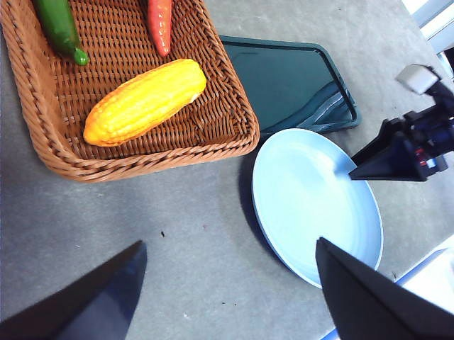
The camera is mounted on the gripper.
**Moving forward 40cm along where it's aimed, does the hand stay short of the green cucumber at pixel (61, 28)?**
No.

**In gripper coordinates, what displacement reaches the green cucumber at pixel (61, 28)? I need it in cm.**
Measured from the fingertips in the tool frame, the green cucumber at pixel (61, 28) lies 15.3cm to the left, 8.9cm up and 20.8cm forward.

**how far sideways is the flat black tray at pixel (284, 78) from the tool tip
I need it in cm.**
About 7.7cm to the right, I think.

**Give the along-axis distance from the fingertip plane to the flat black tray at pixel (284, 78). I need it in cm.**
About 39.8cm.

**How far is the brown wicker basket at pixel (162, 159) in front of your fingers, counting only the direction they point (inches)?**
About 5.4in along the axis.

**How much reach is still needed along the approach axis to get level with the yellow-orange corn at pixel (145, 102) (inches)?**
Estimated 7.0in.

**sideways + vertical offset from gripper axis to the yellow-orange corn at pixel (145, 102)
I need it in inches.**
It's 3.0in to the left and 1.1in up in the gripper's frame.

